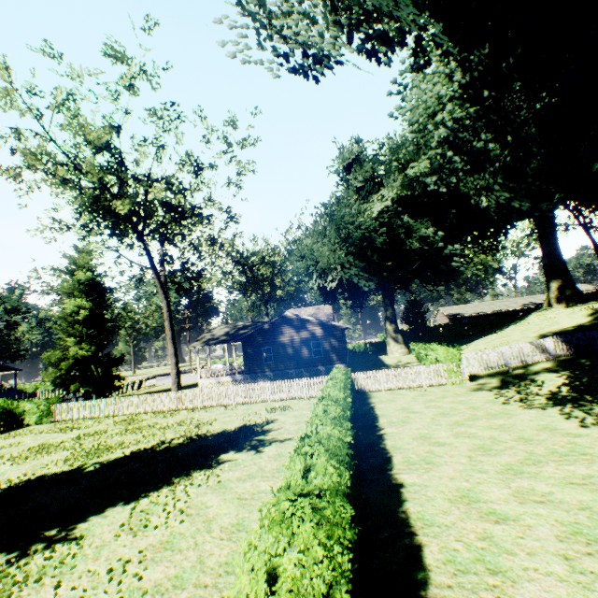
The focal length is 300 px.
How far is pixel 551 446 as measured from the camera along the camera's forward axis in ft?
28.7

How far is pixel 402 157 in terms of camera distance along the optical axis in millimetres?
28422

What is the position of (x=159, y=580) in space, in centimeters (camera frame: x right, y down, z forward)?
(-254, 512, 544)

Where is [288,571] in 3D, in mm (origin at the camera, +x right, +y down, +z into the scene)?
(-107, 2717, 2982)

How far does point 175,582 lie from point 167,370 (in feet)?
262

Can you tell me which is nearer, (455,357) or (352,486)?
(352,486)

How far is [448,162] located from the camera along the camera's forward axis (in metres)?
11.5

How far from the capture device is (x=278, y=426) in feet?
46.8

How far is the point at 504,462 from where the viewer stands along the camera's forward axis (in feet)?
26.7

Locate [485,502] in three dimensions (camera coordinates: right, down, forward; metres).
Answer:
(4.07, 4.44, 6.53)

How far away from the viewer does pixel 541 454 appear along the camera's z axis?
8336 mm

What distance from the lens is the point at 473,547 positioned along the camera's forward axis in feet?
17.4

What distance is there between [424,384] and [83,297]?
31168 mm

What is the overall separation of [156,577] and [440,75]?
61.9 ft

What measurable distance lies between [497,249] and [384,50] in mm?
37614

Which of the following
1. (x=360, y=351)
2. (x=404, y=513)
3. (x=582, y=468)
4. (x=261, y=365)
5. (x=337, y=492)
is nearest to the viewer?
(x=337, y=492)

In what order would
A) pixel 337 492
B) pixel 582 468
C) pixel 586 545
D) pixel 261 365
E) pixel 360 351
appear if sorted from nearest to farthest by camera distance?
pixel 337 492
pixel 586 545
pixel 582 468
pixel 261 365
pixel 360 351

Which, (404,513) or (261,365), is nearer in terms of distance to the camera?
(404,513)

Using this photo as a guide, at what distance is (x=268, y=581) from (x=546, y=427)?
1138 centimetres

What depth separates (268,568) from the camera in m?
3.12

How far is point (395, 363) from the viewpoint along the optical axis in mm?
32281

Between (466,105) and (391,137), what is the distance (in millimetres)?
23004
